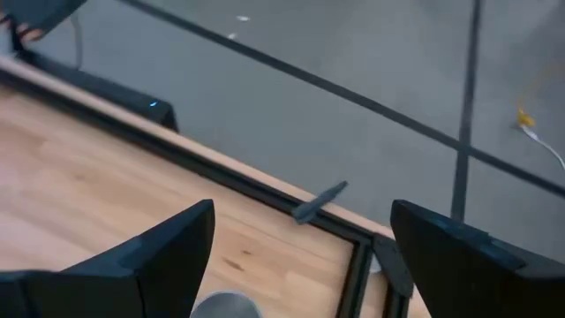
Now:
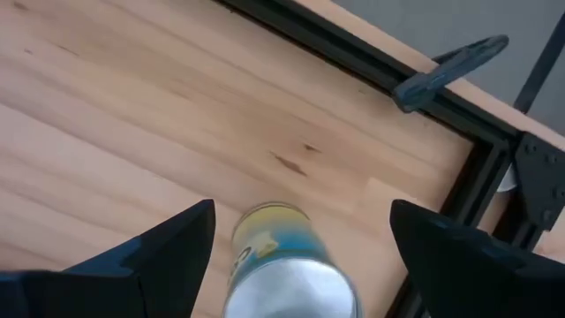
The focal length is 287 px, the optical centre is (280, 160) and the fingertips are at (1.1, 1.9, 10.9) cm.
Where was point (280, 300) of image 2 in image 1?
out of view
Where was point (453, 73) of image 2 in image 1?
[321, 200]
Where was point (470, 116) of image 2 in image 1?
[341, 225]
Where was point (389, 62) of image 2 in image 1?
[288, 197]
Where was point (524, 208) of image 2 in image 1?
[391, 283]
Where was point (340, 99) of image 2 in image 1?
[261, 220]
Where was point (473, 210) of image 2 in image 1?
[358, 286]
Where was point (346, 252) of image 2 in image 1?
out of view
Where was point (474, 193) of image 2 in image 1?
[355, 275]
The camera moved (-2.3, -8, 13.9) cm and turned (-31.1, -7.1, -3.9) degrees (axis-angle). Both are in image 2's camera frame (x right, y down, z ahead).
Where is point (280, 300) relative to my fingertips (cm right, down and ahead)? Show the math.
In image 1: out of view, so can't triangulate
Depth ~ 14.0 cm
Right of the camera = (x - centre x) * depth / focal length = (280 - 280) * 14.0 / 287 = 0.0 cm
Down from the camera = (y - centre y) * depth / focal length = (300 - 160) * 14.0 / 287 = 6.8 cm
Offset = (right, down, depth) - fingertips = (0.0, 6.8, 14.0) - (1.1, 1.9, 10.9) = (-1.1, 4.9, 3.1) cm
Is that point where the fingertips would close? no
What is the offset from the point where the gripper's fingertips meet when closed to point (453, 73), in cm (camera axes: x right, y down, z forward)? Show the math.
In image 1: (321, 200)
Lens distortion: small
Corrected for the turn = (321, 200) rotated by (31.1, 7.1, 3.9) degrees = (366, 40)
Parallax in x = 366 - 453 = -87 px
Pixels from centre = 366 - 280 = 86 px
Depth = (focal length * move right - pixels from centre * move ahead) / parallax = (287 * (-2.3) - 86 * 13.9) / (-87) = (-660.1 - 1195.4) / (-87) = -1855.5 / (-87) = 21.3 cm
Right of the camera ~ 13.0 cm
Down from the camera ~ -6.6 cm
Offset = (right, down, depth) - fingertips = (13.0, -6.6, 21.3) - (1.1, 1.9, 10.9) = (11.9, -8.5, 10.4) cm
Is that point where the fingertips would close? no
